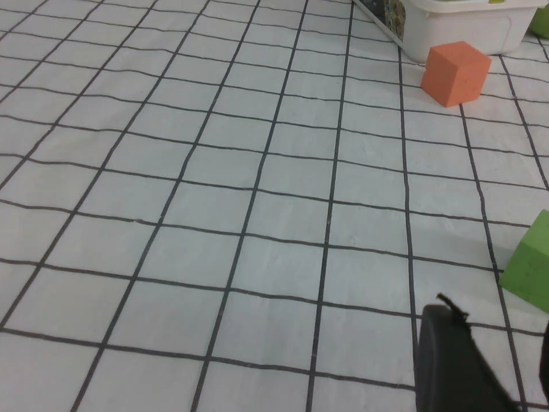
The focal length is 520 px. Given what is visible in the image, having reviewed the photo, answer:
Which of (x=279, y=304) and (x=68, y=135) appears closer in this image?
(x=279, y=304)

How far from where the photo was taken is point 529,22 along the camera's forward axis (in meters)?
0.46

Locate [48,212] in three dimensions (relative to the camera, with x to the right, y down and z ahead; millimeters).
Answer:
(-125, 3, 294)

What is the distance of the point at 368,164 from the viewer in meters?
0.34

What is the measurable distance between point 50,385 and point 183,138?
0.598ft

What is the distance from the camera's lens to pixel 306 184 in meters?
0.33

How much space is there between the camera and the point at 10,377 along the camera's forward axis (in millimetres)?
221

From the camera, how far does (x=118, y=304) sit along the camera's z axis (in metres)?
0.25

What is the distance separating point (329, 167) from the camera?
0.34 metres

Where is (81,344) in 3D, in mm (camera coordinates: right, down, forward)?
(-85, 61, 234)

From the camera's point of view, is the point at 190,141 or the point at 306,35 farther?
the point at 306,35

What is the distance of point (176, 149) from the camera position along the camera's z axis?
1.127 feet

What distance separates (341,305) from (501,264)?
99 millimetres

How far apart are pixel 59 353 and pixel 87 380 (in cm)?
2.0

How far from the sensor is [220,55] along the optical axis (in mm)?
442

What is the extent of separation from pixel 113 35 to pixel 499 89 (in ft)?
1.09

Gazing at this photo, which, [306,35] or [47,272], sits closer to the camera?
[47,272]

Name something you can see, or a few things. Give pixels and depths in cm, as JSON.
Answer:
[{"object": "white box", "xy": [464, 26], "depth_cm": 43.3}, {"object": "orange cube", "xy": [456, 71], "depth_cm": 38.6}, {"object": "white tablecloth", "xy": [190, 200], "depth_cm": 30.8}]
